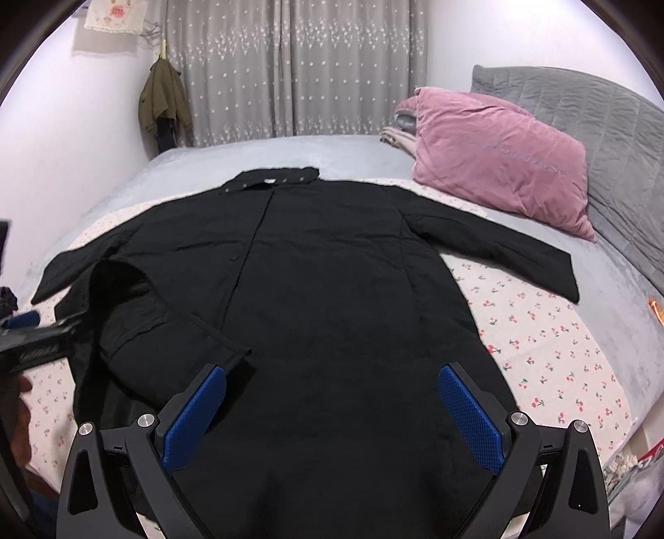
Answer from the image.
The spot at pixel (142, 317) and the grey bedspread at (290, 153): how much farther off is the second one (millimeters)? A rough figure will do. Answer in a sentence.
=> How much farther the grey bedspread at (290, 153) is than the spot at pixel (142, 317) from the camera: 755 millimeters.
For this image, is the camera closer to the pink pillow at (498, 165) or not, when compared with the cherry-print sheet at (539, 314)? Reply YES or NO.
=> NO
Camera distance of the spot at pixel (187, 281) (millimeters)? A rough figure will do. Answer in a sentence.
=> Along the camera's viewing axis, the spot at pixel (187, 281) is 330 millimeters out.
Estimate how far the grey bedspread at (290, 153) lies from the cherry-print sheet at (539, 314) in the physical scene. I need it in millimeters. A rough figure will do. Answer in a sentence.
=> From the cherry-print sheet at (539, 314) to the grey bedspread at (290, 153) it is 1082 millimeters.
